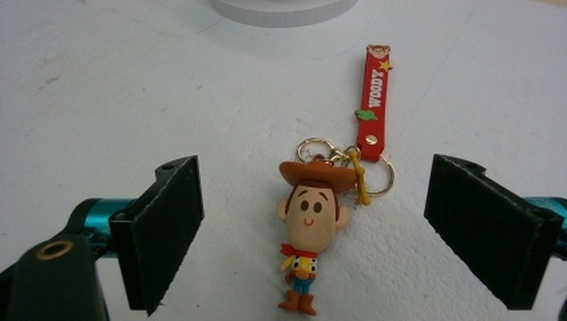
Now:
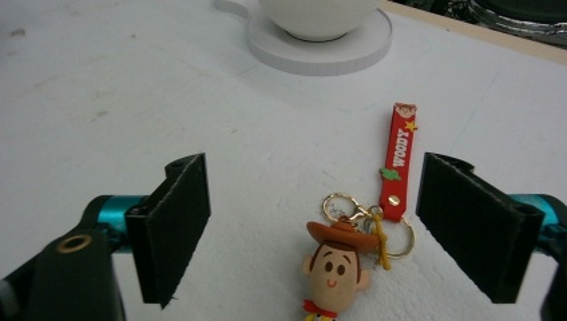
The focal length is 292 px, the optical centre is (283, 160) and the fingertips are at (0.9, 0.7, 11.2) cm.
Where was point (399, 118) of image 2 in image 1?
[372, 59]
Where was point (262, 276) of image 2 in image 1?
[237, 227]
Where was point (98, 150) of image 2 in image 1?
[49, 118]
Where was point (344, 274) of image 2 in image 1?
[321, 211]
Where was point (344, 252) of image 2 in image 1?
[320, 189]
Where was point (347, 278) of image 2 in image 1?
[324, 215]
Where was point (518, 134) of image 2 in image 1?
[494, 69]
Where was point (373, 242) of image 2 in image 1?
[350, 176]
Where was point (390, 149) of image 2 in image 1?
[365, 90]
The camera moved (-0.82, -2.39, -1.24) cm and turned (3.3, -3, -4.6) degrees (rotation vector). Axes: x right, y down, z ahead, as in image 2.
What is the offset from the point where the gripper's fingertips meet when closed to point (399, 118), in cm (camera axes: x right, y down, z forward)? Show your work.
Match in image 1: (372, 59)
Lens distortion: small
Without the rotation = (372, 59) rotated by (-3.3, 3, 4.6) degrees = (394, 84)
Shift in y = 84 - 118 = -34 px
Pixels from centre = 84 - 160 = -76 px
Depth = (focal length × move down - pixels from centre × move ahead) / shift = (292 × (-2.39) - (-76) × (-1.24)) / (-34) = (-697.88 - 94.24) / (-34) = -792.12 / (-34) = 23.3 cm
Right of the camera = (x - centre x) × depth / focal length = (399 - 283) × 23.3 / 292 = 9.3 cm
Down from the camera = (y - centre y) × depth / focal length = (118 - 160) × 23.3 / 292 = -3.4 cm
From the fingertips = (right, down, depth) - fingertips = (9.3, -3.4, 23.3) - (0.9, 0.7, 11.2) = (8.4, -4.1, 12.1) cm
Between the fingers? no
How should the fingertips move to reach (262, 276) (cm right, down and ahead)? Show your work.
Match in image 1: (237, 227)
Lens distortion: small
Without the rotation = (237, 227) rotated by (-3.3, 3, 4.6) degrees = (246, 241)
Shift in y = 241 - 276 = -35 px
Pixels from centre = 241 - 160 = 81 px
Depth = (focal length × move down - pixels from centre × move ahead) / shift = (292 × (-2.39) - 81 × (-1.24)) / (-35) = (-697.88 - (-100.44)) / (-35) = -597.44 / (-35) = 17.1 cm
Right of the camera = (x - centre x) × depth / focal length = (262 - 283) × 17.1 / 292 = -1.2 cm
Down from the camera = (y - centre y) × depth / focal length = (276 - 160) × 17.1 / 292 = 6.8 cm
From the fingertips = (right, down, depth) - fingertips = (-1.2, 6.8, 17.1) - (0.9, 0.7, 11.2) = (-2.1, 6.1, 5.9) cm
Between the fingers? no
